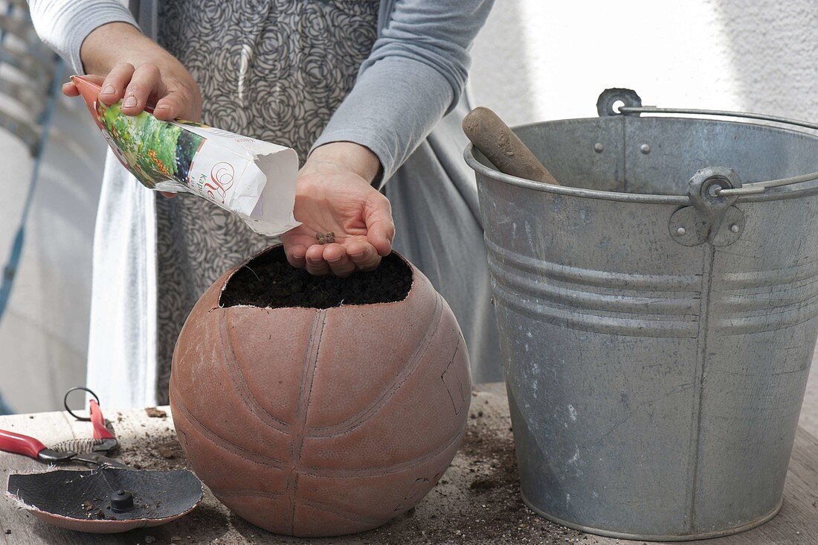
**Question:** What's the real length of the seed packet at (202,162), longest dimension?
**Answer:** 17.5 centimetres

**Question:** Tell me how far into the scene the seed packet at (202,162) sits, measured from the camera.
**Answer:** 86.1 centimetres

